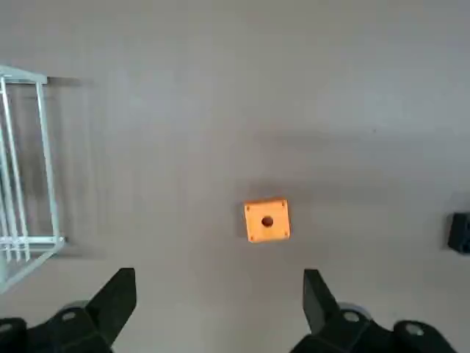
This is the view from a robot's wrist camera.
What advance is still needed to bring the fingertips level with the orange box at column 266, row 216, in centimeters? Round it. 36 centimeters.
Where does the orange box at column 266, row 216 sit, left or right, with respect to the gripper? Right.
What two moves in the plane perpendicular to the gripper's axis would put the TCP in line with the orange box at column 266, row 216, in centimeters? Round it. Right 6 centimeters; down 6 centimeters.
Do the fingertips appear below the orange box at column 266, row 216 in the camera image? Yes.
